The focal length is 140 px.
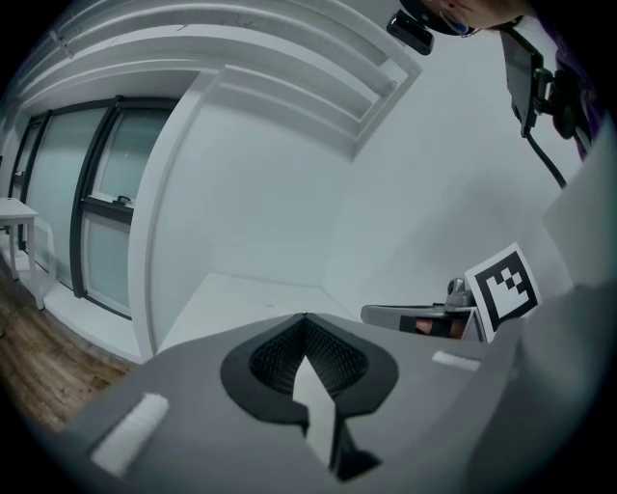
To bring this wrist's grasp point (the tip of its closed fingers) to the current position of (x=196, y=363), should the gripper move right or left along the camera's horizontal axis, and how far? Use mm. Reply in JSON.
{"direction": "left", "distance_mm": 56}

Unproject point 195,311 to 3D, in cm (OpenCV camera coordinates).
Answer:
(-31.0, 18.2, 32.6)

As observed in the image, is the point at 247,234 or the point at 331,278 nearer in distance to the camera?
the point at 247,234

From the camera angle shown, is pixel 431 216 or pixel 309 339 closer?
pixel 309 339

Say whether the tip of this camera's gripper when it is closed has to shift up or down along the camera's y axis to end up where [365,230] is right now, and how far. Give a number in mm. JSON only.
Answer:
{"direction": "up", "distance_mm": 124}

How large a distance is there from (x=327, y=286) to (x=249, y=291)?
1.400 feet

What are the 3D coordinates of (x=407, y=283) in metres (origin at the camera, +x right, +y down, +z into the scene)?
(0.325, 0.122, 0.410)

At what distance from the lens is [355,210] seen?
728 mm

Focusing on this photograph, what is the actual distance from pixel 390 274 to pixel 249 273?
0.636 m

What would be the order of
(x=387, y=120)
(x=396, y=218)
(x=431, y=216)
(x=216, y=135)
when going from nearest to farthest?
(x=431, y=216), (x=396, y=218), (x=216, y=135), (x=387, y=120)

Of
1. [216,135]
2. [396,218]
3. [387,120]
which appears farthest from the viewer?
[387,120]

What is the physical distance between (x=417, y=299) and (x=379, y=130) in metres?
0.869

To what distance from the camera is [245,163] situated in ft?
2.046

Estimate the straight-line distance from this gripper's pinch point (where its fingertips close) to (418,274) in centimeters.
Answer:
43.7

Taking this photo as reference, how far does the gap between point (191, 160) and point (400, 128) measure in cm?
101.2

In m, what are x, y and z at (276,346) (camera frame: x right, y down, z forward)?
(-0.018, 0.058, 0.073)

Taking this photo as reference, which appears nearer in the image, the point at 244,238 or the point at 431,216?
the point at 431,216

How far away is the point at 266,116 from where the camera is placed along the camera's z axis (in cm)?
61.6

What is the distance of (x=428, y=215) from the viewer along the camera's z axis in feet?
1.270

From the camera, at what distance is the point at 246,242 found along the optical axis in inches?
26.70

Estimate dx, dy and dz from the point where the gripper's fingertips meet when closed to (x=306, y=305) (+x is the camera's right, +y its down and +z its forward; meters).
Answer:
(-0.012, 0.195, 0.468)

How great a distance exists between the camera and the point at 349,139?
0.811 meters

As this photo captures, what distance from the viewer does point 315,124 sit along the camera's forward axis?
0.719 m

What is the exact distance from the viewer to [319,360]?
0.278 ft

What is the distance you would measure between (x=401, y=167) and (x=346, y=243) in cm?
43.8

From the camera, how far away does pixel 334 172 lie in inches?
31.47

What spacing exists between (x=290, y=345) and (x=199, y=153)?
0.845 metres
